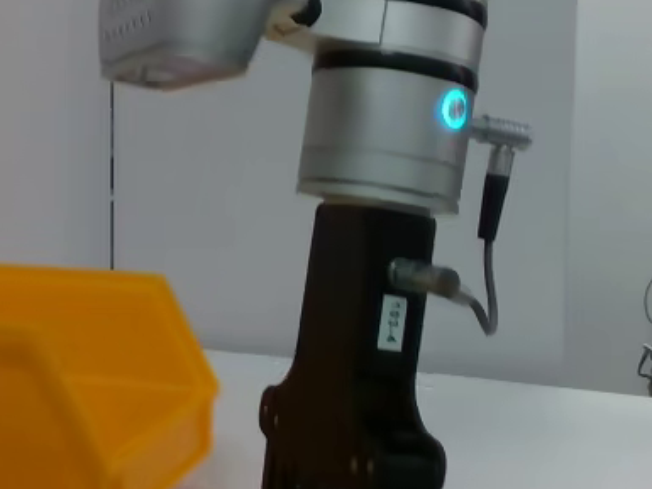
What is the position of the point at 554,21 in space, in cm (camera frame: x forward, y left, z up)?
(83.8, -18.3, 18.0)

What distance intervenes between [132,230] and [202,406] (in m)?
0.421

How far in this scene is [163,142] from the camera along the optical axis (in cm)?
92.0

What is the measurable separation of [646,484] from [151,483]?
300 mm

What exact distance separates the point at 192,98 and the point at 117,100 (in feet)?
0.239

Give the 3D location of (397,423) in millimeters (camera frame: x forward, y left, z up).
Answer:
(343, -23, -59)

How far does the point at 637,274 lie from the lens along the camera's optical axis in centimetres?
233.0

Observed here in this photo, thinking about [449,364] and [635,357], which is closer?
[449,364]

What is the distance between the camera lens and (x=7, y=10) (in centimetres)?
77.1

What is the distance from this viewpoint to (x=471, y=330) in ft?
2.873

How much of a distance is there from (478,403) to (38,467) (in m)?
0.397

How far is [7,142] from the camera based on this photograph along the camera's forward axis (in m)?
0.779

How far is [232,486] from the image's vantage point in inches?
23.17

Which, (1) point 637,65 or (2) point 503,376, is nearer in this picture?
(2) point 503,376

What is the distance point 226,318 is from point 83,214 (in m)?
0.157

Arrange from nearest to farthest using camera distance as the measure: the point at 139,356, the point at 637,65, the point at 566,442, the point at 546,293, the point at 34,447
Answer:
the point at 34,447
the point at 139,356
the point at 566,442
the point at 546,293
the point at 637,65

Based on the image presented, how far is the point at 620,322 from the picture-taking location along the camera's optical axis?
2.352 meters

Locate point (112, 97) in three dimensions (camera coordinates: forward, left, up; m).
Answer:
(0.928, 0.195, 0.135)

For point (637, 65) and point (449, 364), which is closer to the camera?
point (449, 364)

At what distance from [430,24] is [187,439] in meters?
0.273

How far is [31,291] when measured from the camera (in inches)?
22.31

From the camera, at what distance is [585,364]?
2.384 meters

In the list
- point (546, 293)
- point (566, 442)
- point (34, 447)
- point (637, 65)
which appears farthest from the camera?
point (637, 65)
